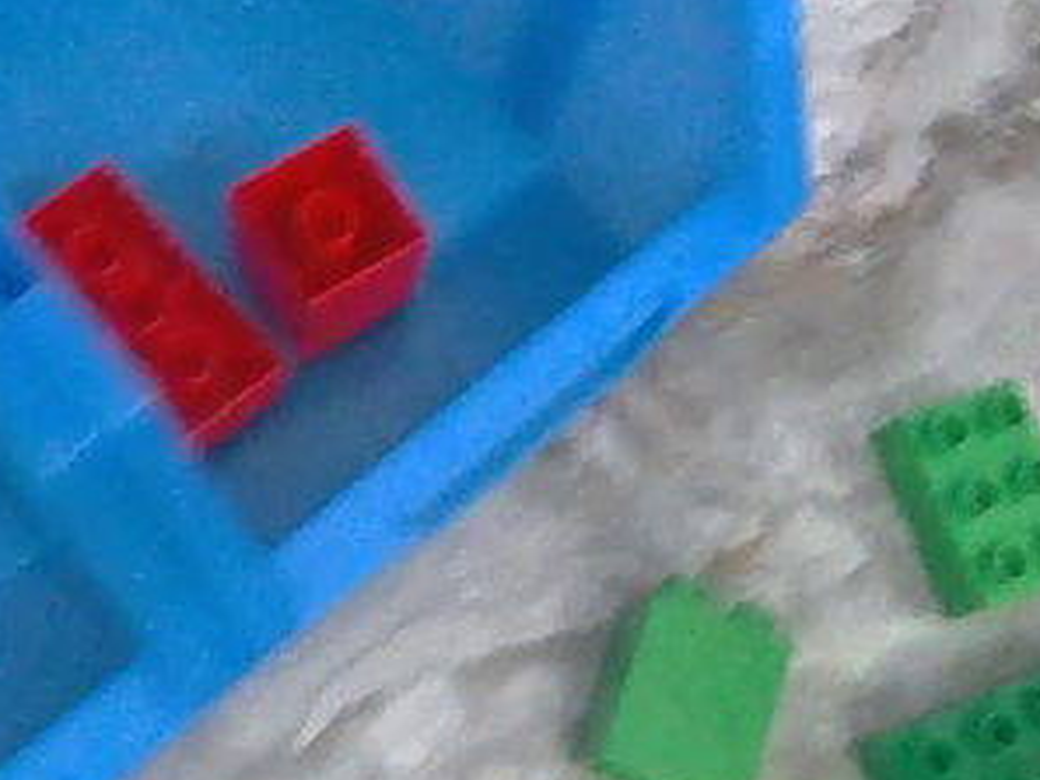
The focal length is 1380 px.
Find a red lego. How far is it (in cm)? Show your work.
Location: (330, 239)
Opposite edges: (279, 163), (377, 320)
Span in pixels = sqrt((377 - 279)**2 + (320 - 163)**2) = 185 px
Physical span ~ 4.3 cm
Depth = focal length * physical span / span in pixels = 1380 * 4.3 / 185 = 32.1 cm
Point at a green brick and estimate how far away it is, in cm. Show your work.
Location: (978, 477)
Opposite edges: (942, 399), (1026, 592)
Span in pixels = sqrt((1026 - 942)**2 + (592 - 399)**2) = 210 px
Physical span ~ 4.7 cm
Depth = focal length * physical span / span in pixels = 1380 * 4.7 / 210 = 30.9 cm
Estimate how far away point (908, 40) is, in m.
0.370
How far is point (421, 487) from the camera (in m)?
0.263
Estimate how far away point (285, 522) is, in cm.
31.2
